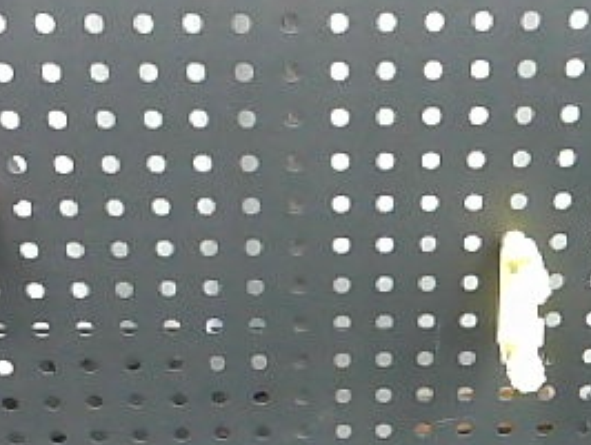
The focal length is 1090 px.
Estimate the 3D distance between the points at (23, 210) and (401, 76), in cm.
13.9
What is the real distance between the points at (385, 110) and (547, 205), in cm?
6.7
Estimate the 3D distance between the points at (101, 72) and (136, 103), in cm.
1.5
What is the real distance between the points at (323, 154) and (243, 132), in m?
0.028
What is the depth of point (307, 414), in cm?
42.7
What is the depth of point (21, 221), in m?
0.384
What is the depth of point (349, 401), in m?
0.425
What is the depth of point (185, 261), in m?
0.394
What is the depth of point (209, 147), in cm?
37.5
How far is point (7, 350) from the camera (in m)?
0.406
